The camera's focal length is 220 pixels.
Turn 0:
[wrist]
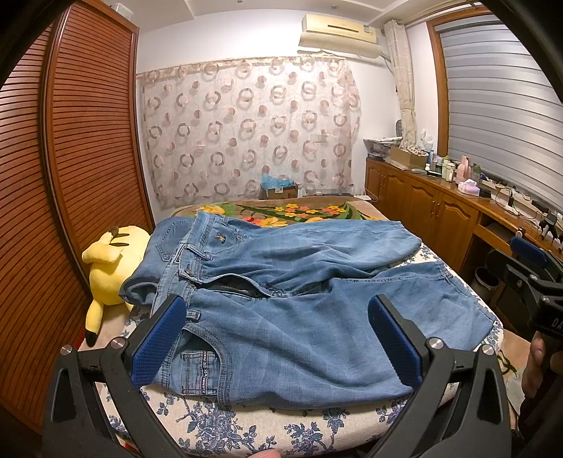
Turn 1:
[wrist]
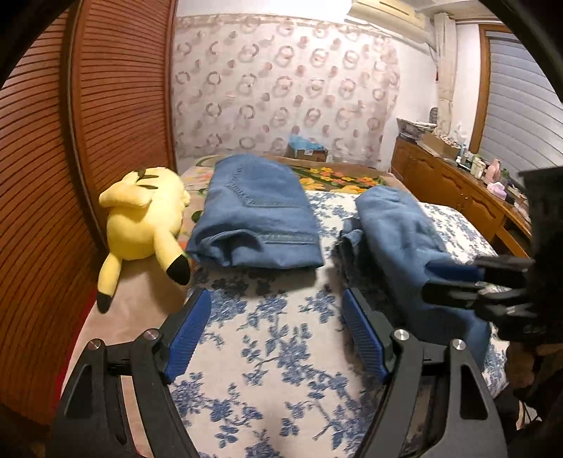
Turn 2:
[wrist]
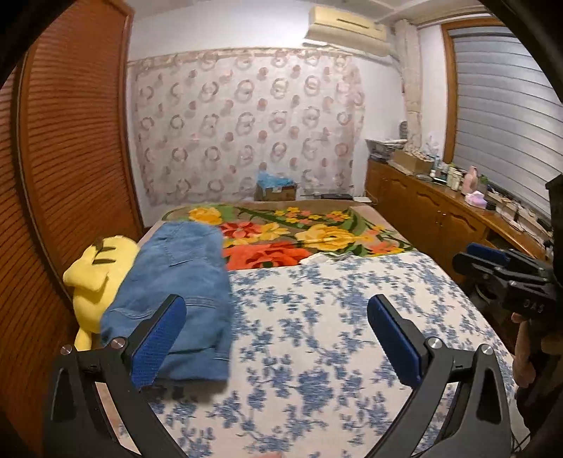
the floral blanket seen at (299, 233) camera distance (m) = 1.1
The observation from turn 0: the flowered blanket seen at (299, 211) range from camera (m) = 1.4
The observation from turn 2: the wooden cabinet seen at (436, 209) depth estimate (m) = 1.2
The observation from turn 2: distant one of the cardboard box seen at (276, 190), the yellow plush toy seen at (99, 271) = cardboard box
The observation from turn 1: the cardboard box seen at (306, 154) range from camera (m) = 1.8
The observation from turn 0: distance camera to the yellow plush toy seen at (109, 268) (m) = 0.5
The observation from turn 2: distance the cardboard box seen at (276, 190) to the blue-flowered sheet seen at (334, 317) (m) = 1.6
